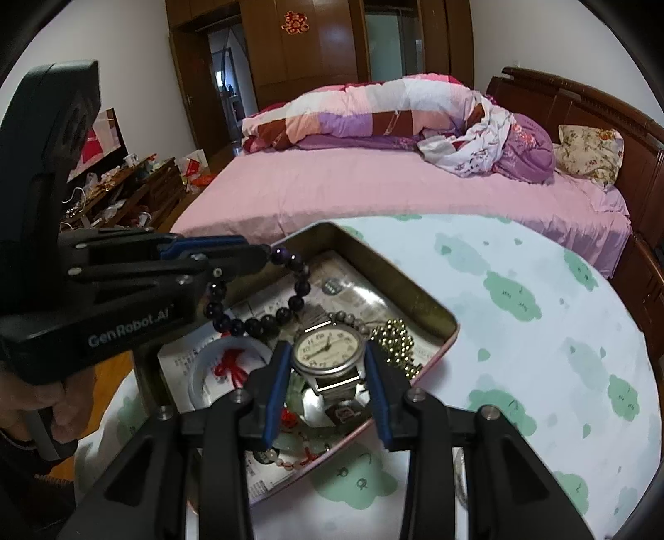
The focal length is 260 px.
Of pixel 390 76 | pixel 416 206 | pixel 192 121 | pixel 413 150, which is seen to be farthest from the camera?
pixel 390 76

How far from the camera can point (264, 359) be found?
183 millimetres

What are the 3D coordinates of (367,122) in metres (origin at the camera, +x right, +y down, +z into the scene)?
(0.168, -0.613, 0.818)

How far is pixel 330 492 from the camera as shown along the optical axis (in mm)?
119

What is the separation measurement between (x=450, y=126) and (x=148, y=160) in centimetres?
206.0

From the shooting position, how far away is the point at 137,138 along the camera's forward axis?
1.603 metres

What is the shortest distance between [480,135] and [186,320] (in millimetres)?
1030

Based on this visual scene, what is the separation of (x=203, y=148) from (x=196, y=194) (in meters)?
1.293

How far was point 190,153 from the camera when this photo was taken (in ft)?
8.226

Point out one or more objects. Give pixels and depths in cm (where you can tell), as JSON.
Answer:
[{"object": "silver wristwatch", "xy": [328, 357], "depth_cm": 10.8}, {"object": "gold bead chain", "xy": [399, 341]}, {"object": "open metal tin", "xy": [436, 308], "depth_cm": 16.1}, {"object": "bracelet", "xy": [297, 287]}]

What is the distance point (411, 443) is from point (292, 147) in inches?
46.29

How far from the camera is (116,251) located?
0.348 feet

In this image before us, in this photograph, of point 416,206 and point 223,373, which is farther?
point 416,206

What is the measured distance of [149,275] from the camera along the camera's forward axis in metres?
0.086

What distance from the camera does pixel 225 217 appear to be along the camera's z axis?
0.664 m

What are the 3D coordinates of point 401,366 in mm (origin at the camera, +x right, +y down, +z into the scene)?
(53, 56, 162)

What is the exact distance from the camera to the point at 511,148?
0.651 metres

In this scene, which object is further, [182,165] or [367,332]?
[182,165]
